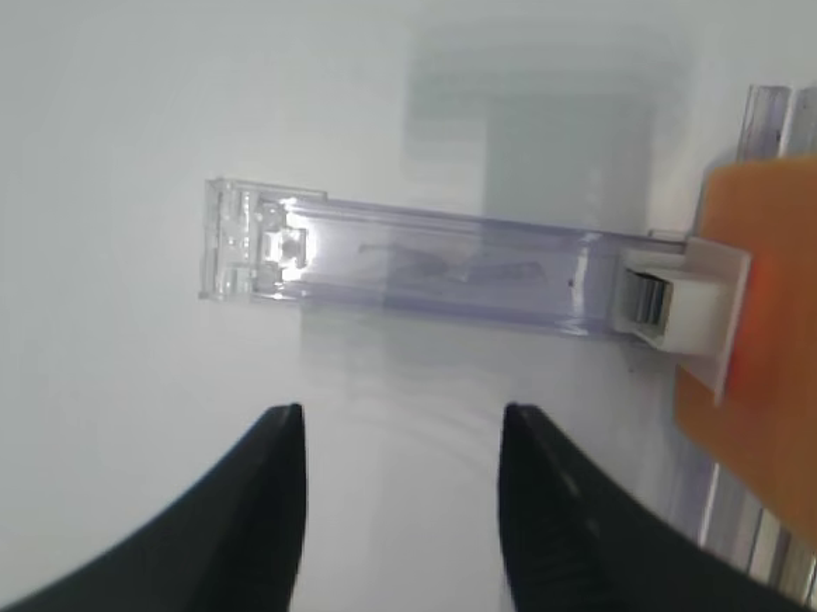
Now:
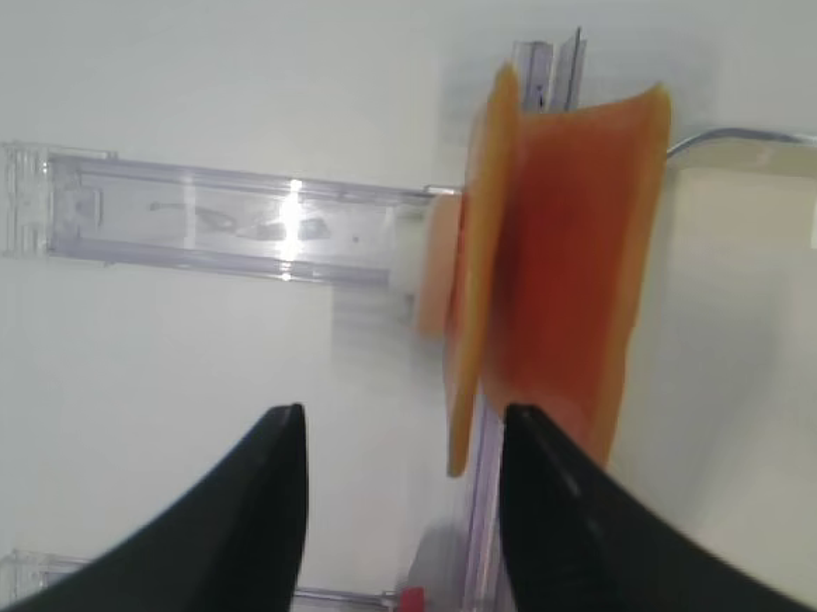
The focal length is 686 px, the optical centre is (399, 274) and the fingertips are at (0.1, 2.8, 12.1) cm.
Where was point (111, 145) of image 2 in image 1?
[319, 185]
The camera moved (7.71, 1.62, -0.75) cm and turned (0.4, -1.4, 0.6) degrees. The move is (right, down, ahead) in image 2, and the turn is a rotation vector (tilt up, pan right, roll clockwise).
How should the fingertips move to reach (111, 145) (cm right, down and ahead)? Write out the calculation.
Match in image 1: (319, 185)
Lens distortion: small
Without the rotation = (319, 185) rotated by (-0.4, 1.4, -0.6) degrees = (335, 191)
Shift in x = 335 - 111 = 224 px
Pixels from centre = 335 - 399 = -64 px
Depth = (focal length × move right - pixels from centre × move ahead) / shift = (686 × 7.71 - (-64) × (-0.75)) / 224 = (5289.06 - 48) / 224 = 5241.06 / 224 = 23.4 cm
Right of the camera = (x - centre x) × depth / focal length = (111 - 399) × 23.4 / 686 = -9.8 cm
Down from the camera = (y - centre y) × depth / focal length = (145 - 274) × 23.4 / 686 = -4.4 cm
Offset = (right, down, depth) - fingertips = (-9.8, -4.4, 23.4) - (0.1, 2.8, 12.1) = (-9.9, -7.2, 11.3) cm
Is that point where the fingertips would close? no
